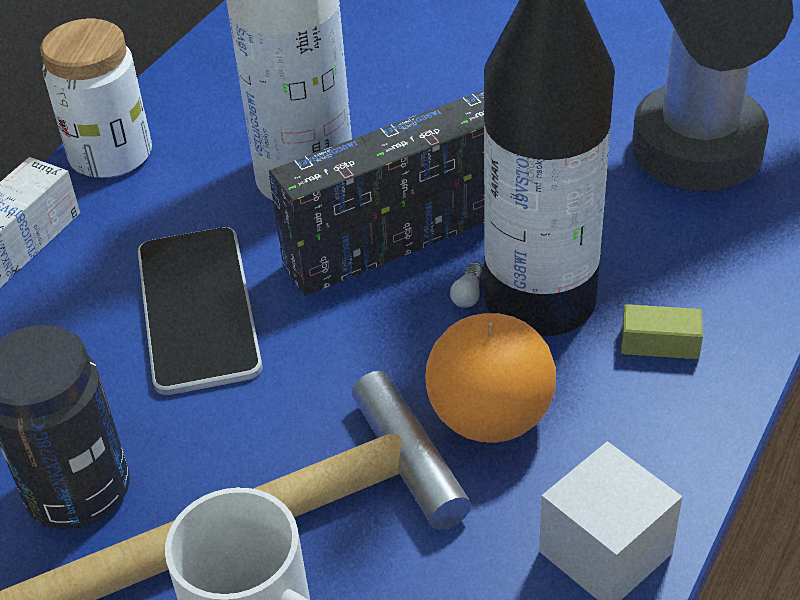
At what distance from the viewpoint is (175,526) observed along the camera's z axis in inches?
26.00

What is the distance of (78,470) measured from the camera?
74.4 centimetres

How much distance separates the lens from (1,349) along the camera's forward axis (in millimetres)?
728

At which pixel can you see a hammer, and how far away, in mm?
(295, 489), 766 mm

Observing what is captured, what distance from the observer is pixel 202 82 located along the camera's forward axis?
43.24 inches

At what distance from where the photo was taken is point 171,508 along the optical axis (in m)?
0.791

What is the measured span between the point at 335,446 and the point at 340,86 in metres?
0.267

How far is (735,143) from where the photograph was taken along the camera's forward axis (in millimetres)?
954

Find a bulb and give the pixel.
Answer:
[467, 286]

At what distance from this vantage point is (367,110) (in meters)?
1.060

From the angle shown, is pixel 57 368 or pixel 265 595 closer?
pixel 265 595

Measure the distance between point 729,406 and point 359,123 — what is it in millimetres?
386

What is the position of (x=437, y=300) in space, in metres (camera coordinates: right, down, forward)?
(0.026, 0.000, 0.904)

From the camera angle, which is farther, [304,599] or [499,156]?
[499,156]

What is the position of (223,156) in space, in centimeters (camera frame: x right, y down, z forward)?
(-13.7, -11.2, 102.7)

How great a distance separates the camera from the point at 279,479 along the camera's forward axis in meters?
0.773

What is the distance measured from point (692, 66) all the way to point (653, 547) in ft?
1.190

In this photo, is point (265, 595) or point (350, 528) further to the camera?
point (350, 528)

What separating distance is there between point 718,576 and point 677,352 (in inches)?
30.17
